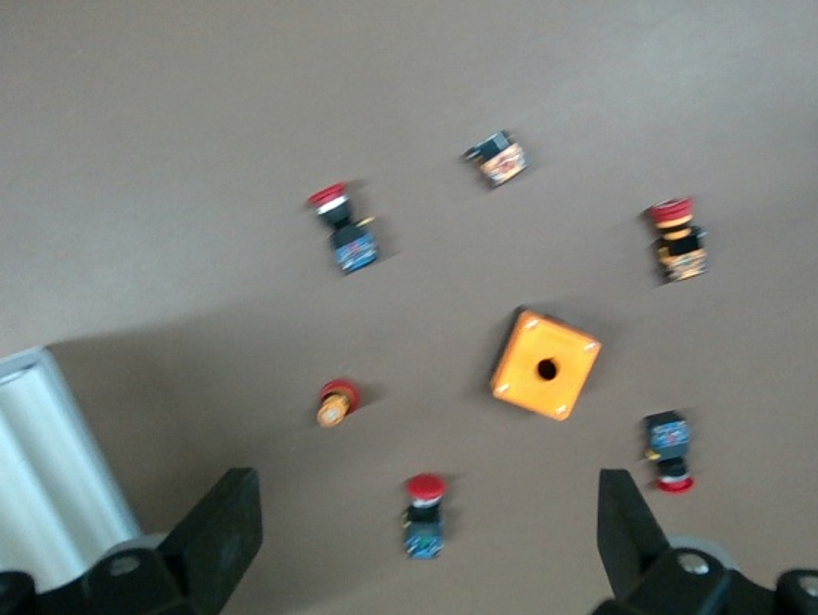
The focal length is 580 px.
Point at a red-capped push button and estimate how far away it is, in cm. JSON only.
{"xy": [424, 514], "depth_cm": 57.8}
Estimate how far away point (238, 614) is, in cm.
61.1
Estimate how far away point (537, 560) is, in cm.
62.4
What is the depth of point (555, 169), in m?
0.555
